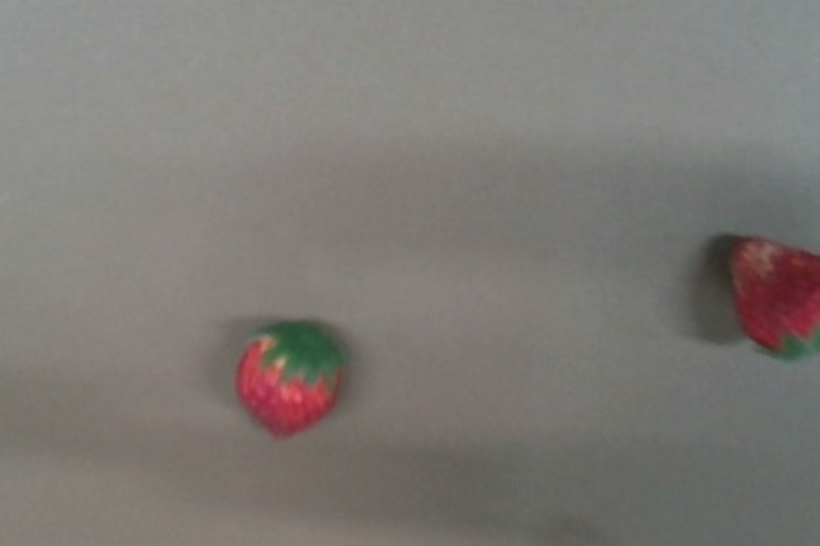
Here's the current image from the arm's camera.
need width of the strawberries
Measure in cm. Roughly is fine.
approximately 3 cm
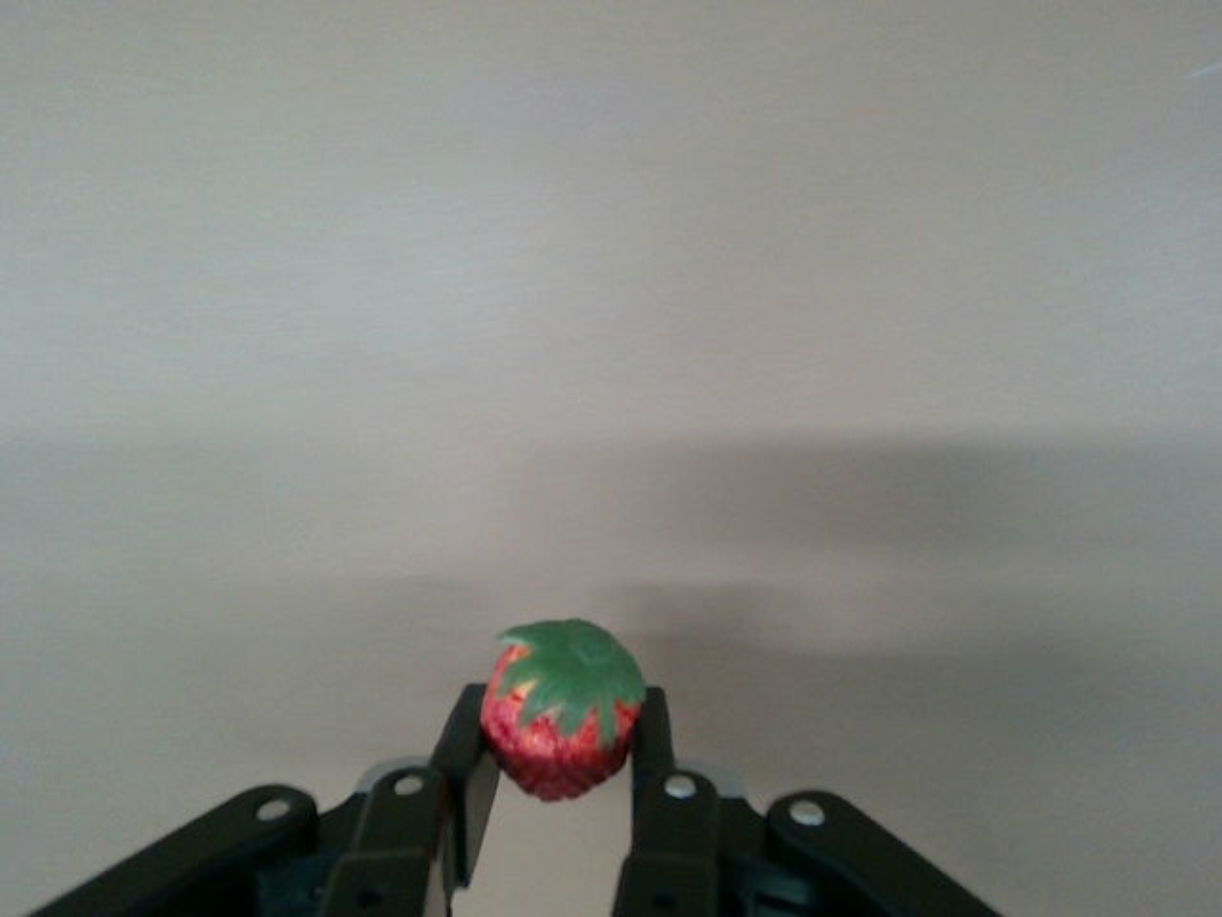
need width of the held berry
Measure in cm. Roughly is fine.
approximately 3 cm
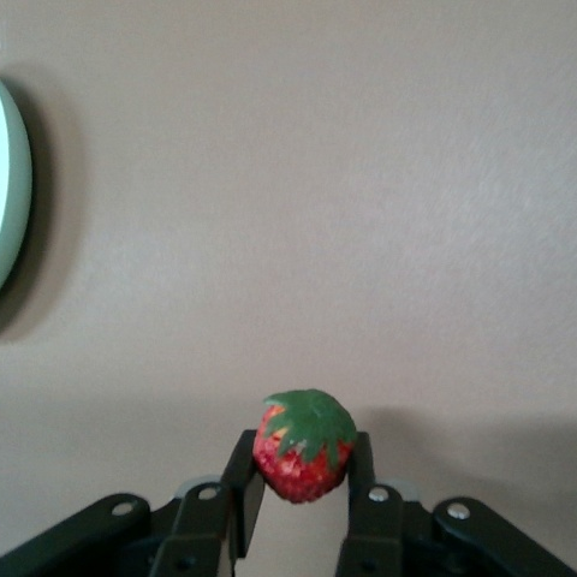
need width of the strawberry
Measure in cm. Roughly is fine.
approximately 3 cm
